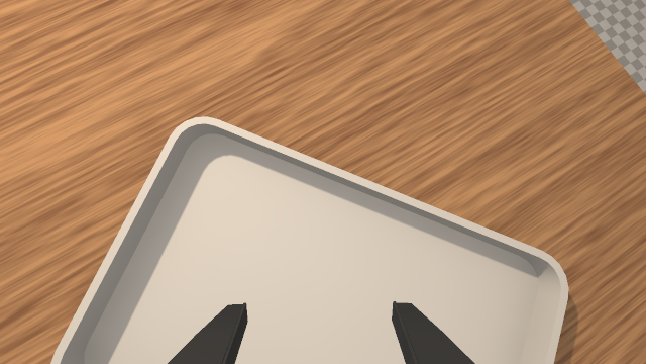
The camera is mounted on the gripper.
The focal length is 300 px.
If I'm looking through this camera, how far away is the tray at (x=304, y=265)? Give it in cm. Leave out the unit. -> 12.9
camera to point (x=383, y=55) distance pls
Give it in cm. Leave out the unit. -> 15.3
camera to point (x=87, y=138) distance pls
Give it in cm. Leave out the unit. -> 13.7
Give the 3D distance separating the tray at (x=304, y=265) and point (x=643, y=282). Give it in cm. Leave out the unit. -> 15.8
